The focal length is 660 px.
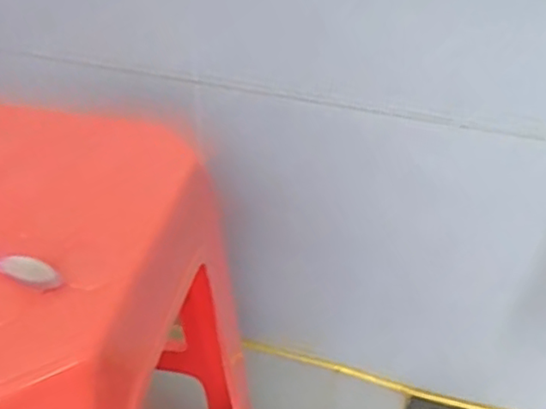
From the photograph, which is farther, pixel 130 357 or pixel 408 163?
pixel 408 163

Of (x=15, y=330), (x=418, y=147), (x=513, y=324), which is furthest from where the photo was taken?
(x=513, y=324)

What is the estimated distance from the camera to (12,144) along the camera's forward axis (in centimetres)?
45.8

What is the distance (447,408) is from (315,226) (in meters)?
0.309

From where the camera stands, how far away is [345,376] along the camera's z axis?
34.44 inches

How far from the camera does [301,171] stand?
2.422 feet

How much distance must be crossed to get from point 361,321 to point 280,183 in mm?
223

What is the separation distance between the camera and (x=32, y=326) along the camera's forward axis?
1.097 ft

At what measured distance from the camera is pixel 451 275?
0.768 meters

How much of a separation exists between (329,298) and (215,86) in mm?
305

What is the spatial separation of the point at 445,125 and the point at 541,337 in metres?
0.287

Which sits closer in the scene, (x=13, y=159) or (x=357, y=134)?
(x=13, y=159)

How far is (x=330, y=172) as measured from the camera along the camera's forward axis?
0.738 meters

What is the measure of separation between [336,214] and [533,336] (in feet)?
0.887

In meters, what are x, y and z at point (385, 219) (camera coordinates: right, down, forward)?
(0.129, 0.018, 0.758)

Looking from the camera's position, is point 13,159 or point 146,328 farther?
point 13,159

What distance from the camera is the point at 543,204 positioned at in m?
0.678

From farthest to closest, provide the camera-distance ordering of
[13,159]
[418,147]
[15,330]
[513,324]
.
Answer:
[513,324] → [418,147] → [13,159] → [15,330]

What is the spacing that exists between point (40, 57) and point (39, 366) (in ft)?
1.738

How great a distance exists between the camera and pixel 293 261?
0.819 meters

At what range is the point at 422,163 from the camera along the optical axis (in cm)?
70.1

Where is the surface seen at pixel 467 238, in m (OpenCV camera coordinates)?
(0.216, 0.039, 0.735)

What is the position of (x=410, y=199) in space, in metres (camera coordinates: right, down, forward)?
(0.152, -0.004, 0.734)
